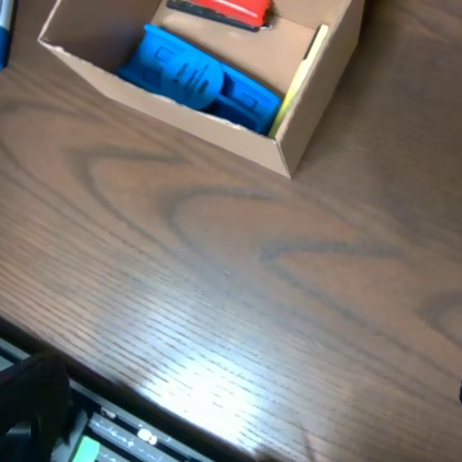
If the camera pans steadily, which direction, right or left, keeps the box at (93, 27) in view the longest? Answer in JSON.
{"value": "left"}

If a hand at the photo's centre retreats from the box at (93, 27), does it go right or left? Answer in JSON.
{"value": "right"}

